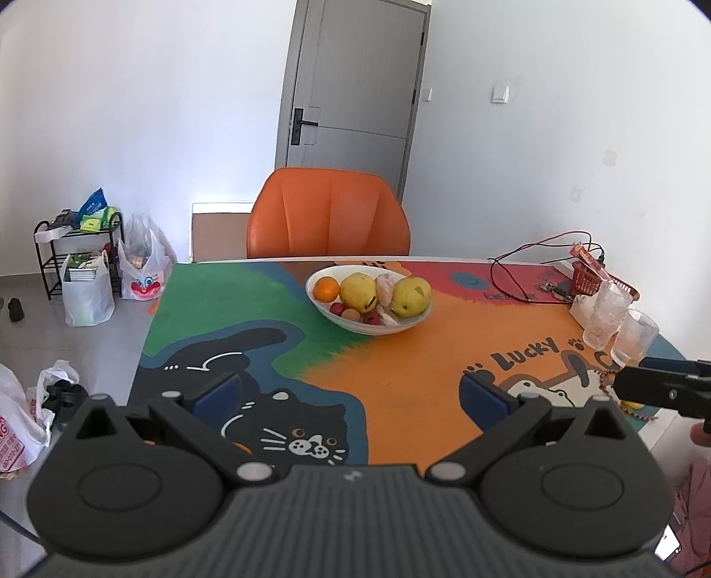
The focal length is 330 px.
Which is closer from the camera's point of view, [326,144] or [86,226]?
[86,226]

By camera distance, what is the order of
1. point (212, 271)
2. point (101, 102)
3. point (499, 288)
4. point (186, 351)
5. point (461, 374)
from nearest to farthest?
point (186, 351)
point (461, 374)
point (212, 271)
point (499, 288)
point (101, 102)

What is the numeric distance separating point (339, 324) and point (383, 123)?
6.145 feet

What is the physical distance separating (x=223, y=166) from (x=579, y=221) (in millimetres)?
1836

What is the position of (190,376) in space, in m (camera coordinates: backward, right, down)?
(-0.355, -0.193, 0.096)

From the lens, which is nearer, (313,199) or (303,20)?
(313,199)

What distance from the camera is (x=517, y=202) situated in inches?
47.79

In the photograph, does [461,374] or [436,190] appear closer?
[461,374]

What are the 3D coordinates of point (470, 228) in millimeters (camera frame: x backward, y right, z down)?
(-1530, 587, -333)

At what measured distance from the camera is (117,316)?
153.1 cm

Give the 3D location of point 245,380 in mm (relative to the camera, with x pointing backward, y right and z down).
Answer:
(-367, -124, 99)

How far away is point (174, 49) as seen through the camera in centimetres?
128.8

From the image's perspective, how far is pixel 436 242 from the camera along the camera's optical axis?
183.0 cm

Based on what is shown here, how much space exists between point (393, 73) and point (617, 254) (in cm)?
172.2

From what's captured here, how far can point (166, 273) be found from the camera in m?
1.736

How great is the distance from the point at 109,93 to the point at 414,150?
6.531 ft

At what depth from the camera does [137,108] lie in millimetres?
1390

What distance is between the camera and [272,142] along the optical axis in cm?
178.6

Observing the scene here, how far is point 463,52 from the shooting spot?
4.497 feet

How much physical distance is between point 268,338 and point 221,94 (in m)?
1.756

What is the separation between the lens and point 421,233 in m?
1.978

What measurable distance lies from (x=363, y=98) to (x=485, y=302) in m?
1.721

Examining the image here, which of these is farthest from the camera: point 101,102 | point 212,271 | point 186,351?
point 101,102
